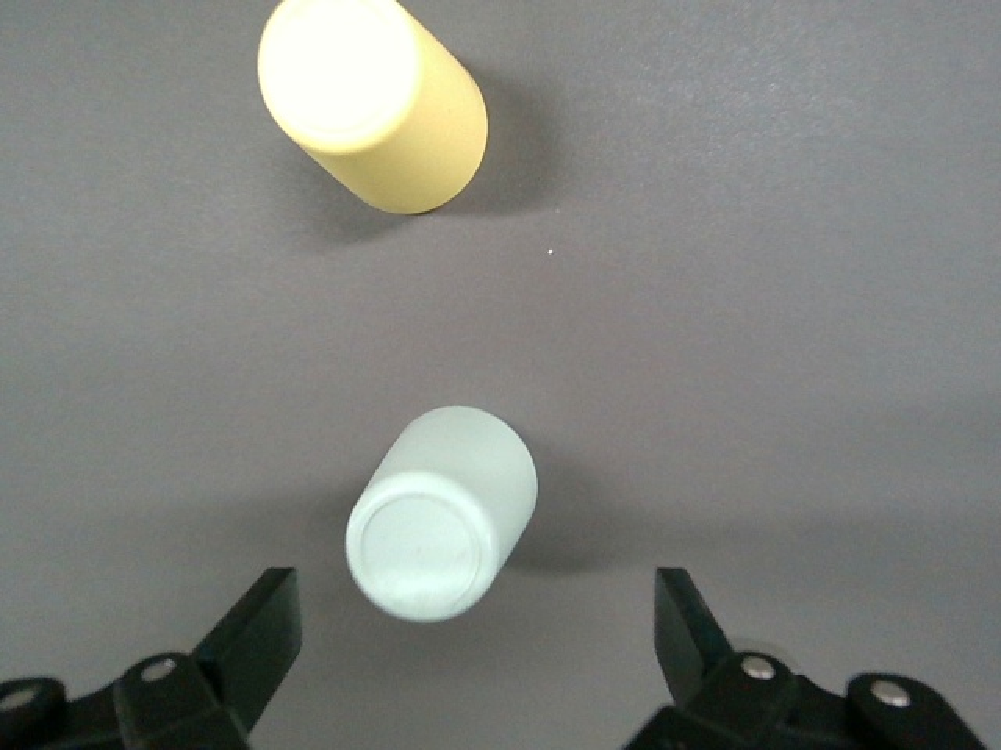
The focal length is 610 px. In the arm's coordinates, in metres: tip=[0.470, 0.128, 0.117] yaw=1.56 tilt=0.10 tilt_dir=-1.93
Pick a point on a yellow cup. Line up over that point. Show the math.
Yellow cup: at (369, 94)
Going straight down, the gripper lands at: (483, 541)
Error right in the picture ≈ -0.036 m
Error up in the picture ≈ 0.149 m
Picture right, in the arm's axes = (cos(yaw), sin(yaw)) = (cos(1.56), sin(1.56)) = (0.011, 1.000)
Picture up, in the arm's axes = (-sin(yaw), cos(yaw)) = (-1.000, 0.011)
Move = error right × picture right + error up × picture up = -0.036 × (0.011, 1.000) + 0.149 × (-1.000, 0.011) = (-0.149, -0.034) m
Target = tip + move = (0.470, 0.128) + (-0.149, -0.034) = (0.321, 0.094) m
Length of the move = √((-0.149)² + (-0.034)²) = 0.153 m
Lined up to begin with (within 0.02 m)? 0.153 ≥ 0.02, so no
